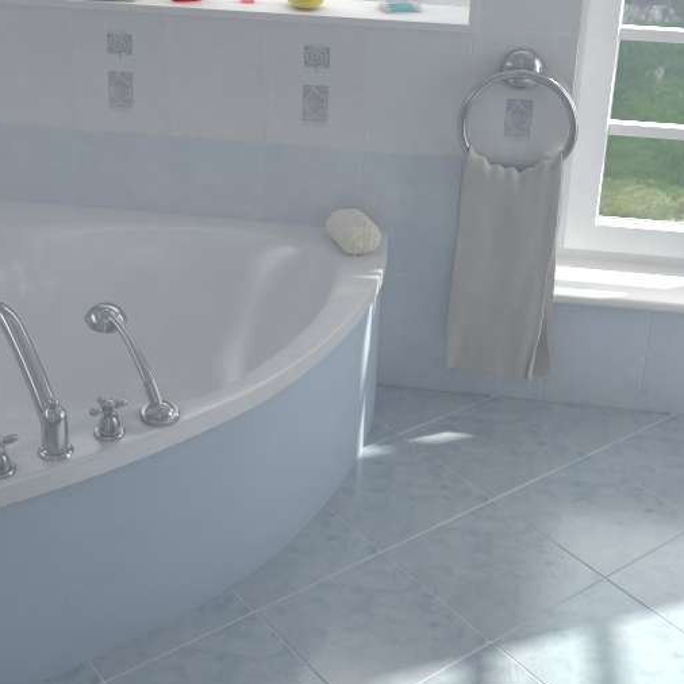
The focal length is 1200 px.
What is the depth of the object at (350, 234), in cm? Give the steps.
Opposite edges: (327, 231), (380, 231)
Physical size ~ 13.2 cm
Size in pixels = 380 - 327 = 53 px
Depth = focal length * physical size / size in pixels = 1200 * 13.2 / 53 = 298.9 cm
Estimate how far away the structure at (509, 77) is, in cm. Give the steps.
Opposite edges: (459, 117), (576, 117)
Physical size ~ 28.8 cm
Size in pixels = 576 - 459 = 117 px
Depth = focal length * physical size / size in pixels = 1200 * 28.8 / 117 = 295.4 cm
